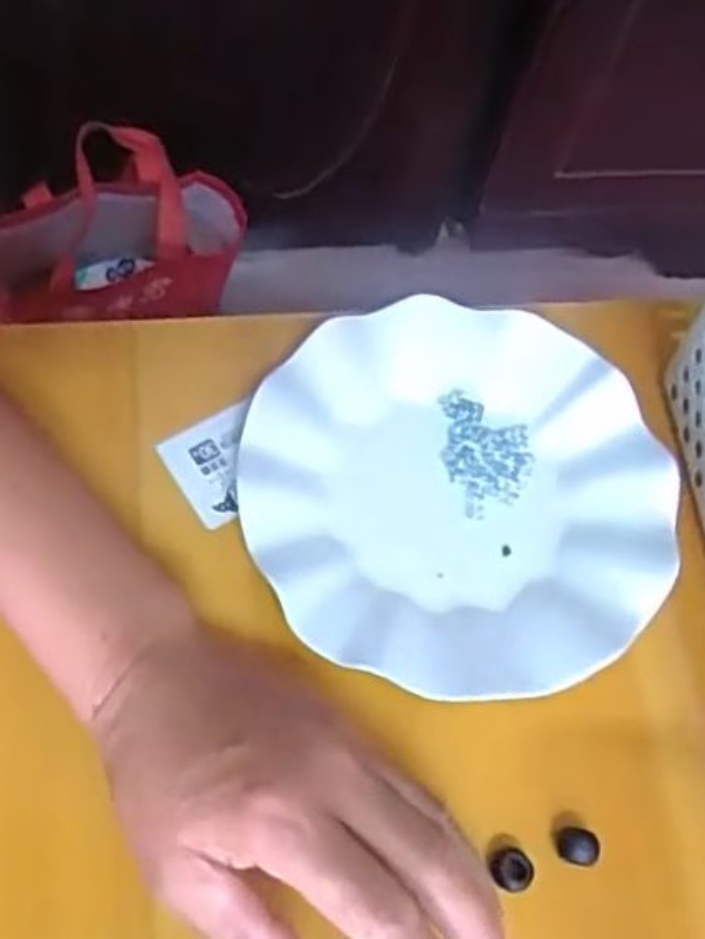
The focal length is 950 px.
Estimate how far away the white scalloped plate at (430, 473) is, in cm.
41.8
